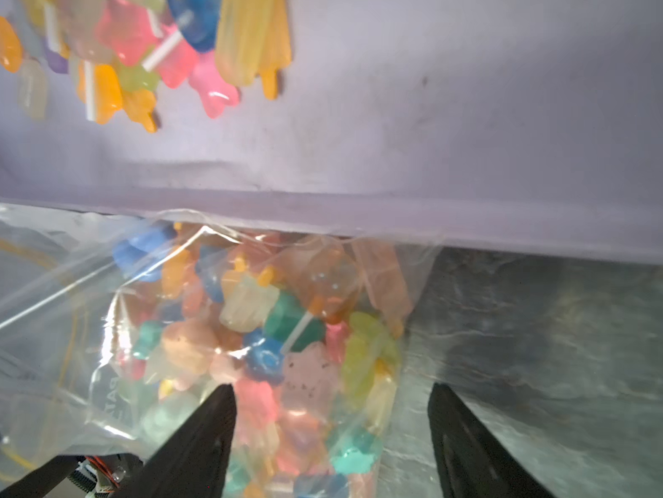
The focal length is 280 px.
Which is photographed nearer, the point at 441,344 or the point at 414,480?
the point at 441,344

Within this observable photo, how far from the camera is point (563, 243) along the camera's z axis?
0.077 metres

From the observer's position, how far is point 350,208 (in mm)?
97

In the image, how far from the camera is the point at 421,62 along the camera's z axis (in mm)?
75

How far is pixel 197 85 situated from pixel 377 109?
6.5 cm

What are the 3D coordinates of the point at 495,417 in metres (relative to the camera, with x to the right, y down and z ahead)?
(0.058, 0.056, 0.103)

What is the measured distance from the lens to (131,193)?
138 mm

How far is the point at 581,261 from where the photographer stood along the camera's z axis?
0.078 metres

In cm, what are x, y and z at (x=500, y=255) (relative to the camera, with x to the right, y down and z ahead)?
(5.0, 0.2, 8.5)

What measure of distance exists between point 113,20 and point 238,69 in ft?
0.175

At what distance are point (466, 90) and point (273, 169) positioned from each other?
2.51 inches

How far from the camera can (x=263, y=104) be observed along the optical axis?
3.72 inches

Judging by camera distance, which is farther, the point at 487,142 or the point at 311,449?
the point at 311,449

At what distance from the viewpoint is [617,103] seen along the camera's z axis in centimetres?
6.4

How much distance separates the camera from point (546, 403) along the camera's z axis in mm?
95

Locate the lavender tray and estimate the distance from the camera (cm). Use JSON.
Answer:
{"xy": [403, 149], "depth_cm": 8.4}

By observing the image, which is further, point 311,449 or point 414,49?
point 311,449

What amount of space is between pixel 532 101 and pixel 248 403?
0.130 m
